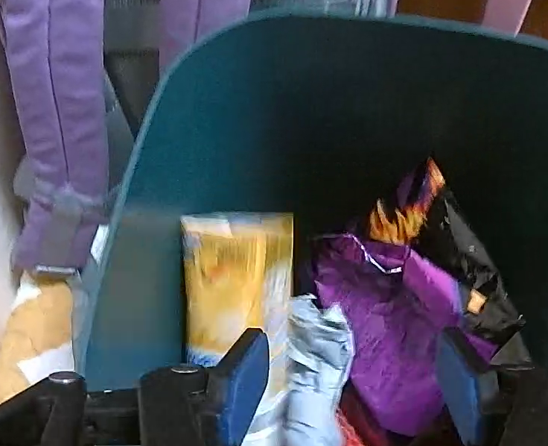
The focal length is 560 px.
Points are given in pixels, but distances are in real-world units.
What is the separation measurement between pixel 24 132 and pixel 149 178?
0.205 metres

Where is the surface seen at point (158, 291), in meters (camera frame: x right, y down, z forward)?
(-0.050, 0.029, 0.239)

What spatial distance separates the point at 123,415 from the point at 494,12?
27.39 inches

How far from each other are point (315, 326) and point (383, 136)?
0.116 m

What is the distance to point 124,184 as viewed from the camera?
0.208 metres

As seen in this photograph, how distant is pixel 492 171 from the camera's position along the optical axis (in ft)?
1.011

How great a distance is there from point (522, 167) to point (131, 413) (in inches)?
10.47

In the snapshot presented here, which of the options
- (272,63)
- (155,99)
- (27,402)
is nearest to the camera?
(27,402)

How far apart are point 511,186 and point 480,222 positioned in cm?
3.6

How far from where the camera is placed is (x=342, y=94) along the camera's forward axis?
0.290m

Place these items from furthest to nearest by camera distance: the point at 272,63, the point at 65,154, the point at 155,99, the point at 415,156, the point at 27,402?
the point at 65,154 > the point at 415,156 > the point at 272,63 > the point at 155,99 > the point at 27,402

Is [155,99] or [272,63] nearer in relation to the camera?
[155,99]

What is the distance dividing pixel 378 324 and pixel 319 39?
0.532 feet

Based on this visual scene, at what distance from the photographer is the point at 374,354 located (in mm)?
314

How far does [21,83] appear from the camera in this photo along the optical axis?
342 millimetres

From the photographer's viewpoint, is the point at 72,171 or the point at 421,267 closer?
the point at 421,267

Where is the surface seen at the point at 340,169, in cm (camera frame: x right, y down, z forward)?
(4.0, -3.2, 33.7)

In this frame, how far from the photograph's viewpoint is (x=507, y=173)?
0.303 meters

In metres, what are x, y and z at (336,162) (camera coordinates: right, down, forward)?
(0.037, -0.036, 0.333)

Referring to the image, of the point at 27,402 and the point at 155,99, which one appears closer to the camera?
the point at 27,402

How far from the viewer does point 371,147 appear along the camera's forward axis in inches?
12.57

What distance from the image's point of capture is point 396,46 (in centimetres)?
26.0

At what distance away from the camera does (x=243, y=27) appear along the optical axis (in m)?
0.251
